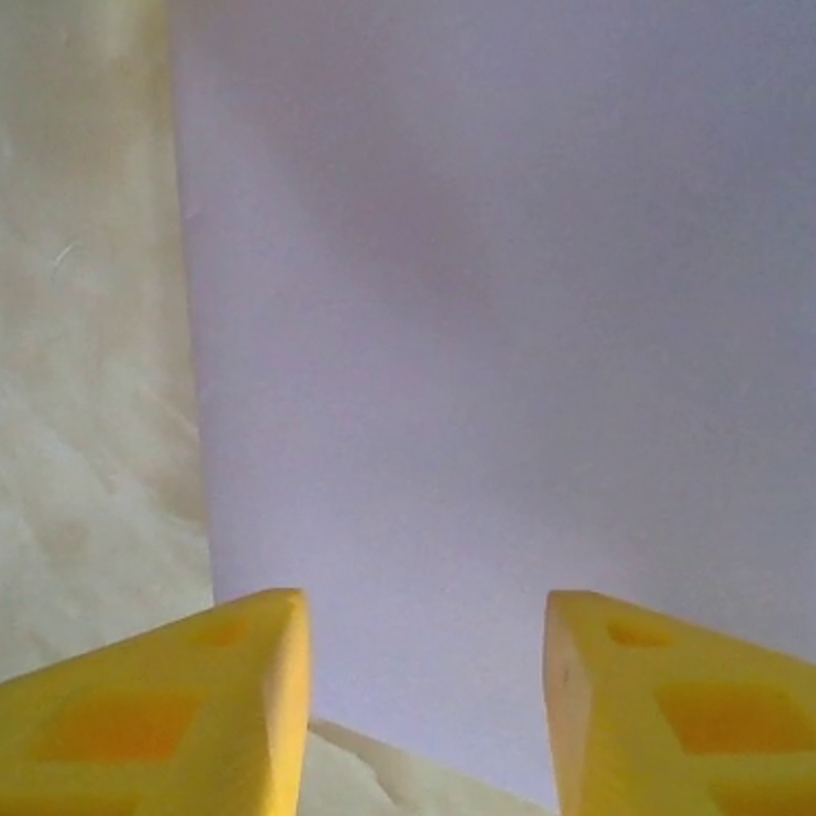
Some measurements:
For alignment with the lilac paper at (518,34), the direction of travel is right.
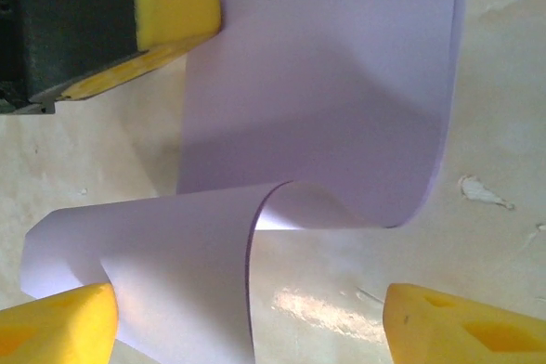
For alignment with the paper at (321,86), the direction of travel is right.
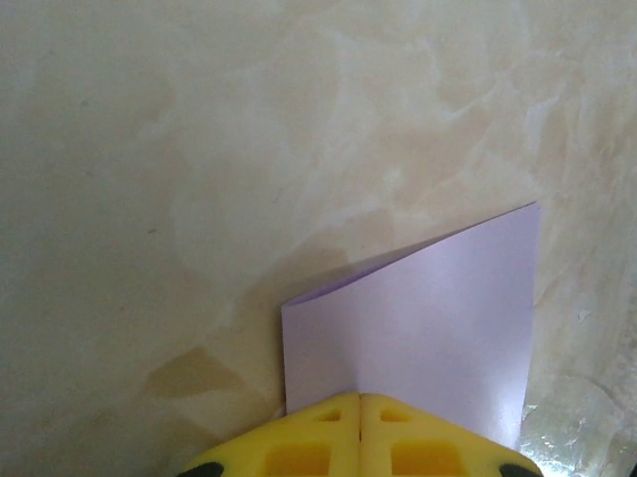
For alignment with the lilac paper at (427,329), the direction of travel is right.
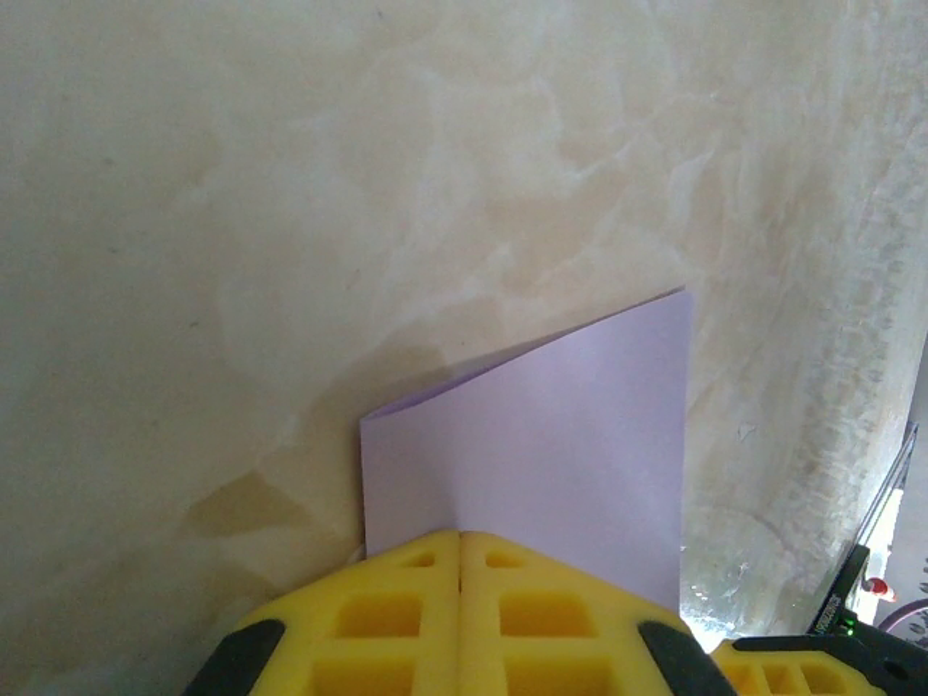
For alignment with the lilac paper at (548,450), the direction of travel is right.
